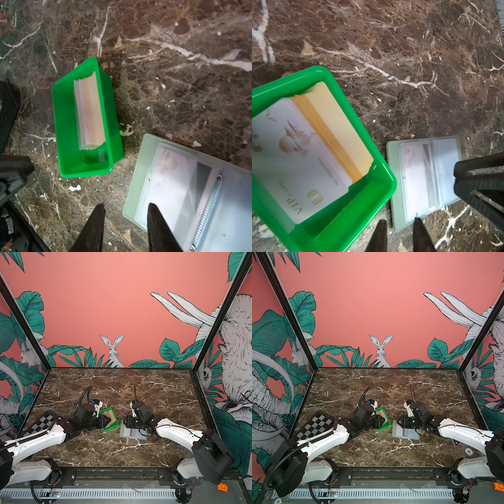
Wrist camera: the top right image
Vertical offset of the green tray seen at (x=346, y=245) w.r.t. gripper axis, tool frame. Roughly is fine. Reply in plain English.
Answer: According to the wrist camera, the green tray seen at (x=346, y=245) sits relative to the claw's center line at 5 cm down.
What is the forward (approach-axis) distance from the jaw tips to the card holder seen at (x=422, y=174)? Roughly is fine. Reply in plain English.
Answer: Moving straight along its axis, the tool tip reaches the level of the card holder seen at (x=422, y=174) after 13 cm.
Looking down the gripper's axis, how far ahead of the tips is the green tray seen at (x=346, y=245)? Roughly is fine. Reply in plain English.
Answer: The approach-axis offset between the TCP and the green tray seen at (x=346, y=245) is 2 cm.
